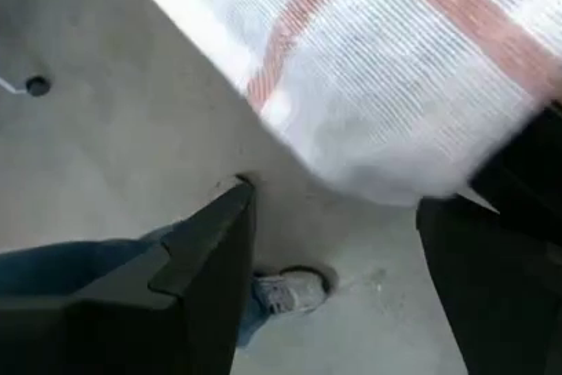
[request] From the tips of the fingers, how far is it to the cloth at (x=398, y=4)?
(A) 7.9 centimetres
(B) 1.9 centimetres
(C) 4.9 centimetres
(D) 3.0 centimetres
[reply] (C)
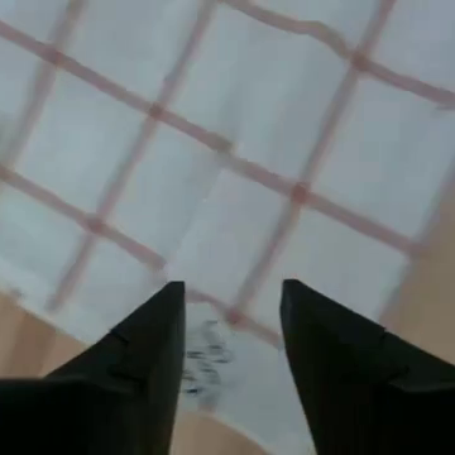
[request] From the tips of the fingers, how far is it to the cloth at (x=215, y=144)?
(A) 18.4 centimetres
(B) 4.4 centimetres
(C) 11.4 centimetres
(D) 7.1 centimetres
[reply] (C)
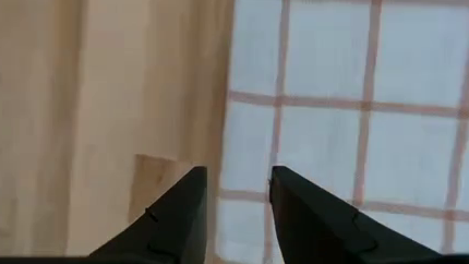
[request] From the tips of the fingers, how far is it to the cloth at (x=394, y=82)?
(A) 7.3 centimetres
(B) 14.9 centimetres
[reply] (B)
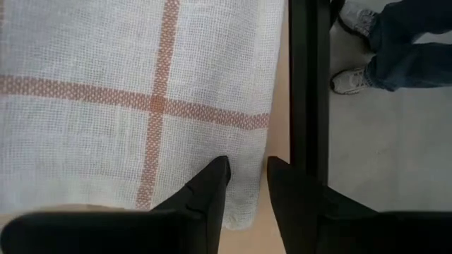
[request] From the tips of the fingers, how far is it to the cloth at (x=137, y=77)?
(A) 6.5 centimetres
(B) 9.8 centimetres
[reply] (A)
